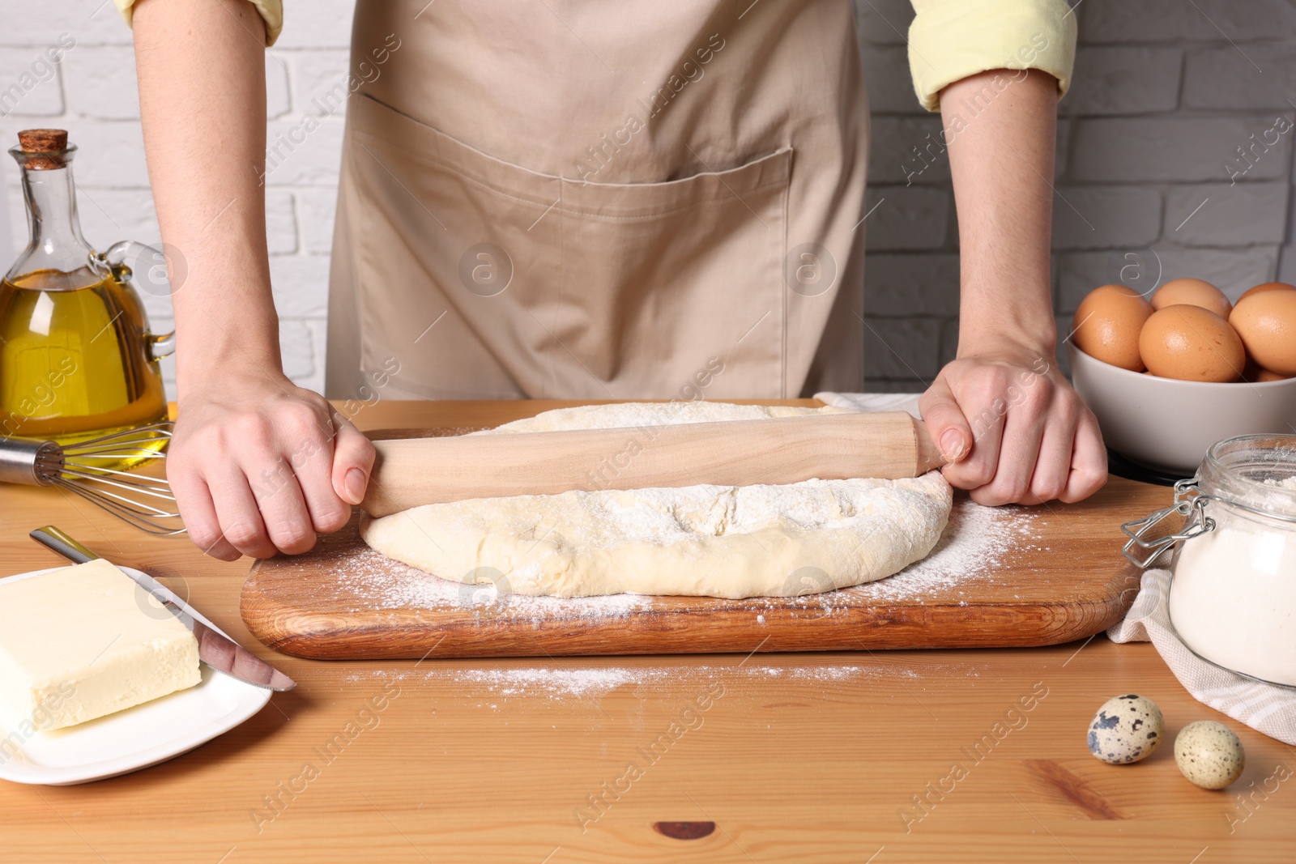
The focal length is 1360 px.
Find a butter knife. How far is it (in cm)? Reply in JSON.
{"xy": [187, 615], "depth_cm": 60.7}
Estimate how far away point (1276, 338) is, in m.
0.729
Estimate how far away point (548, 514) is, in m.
0.657
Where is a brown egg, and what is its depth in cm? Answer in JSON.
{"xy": [1191, 345], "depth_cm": 72.9}
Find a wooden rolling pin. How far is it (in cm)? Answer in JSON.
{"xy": [645, 457], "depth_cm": 68.7}
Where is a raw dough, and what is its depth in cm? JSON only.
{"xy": [673, 526], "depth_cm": 65.5}
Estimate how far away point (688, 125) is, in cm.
89.0
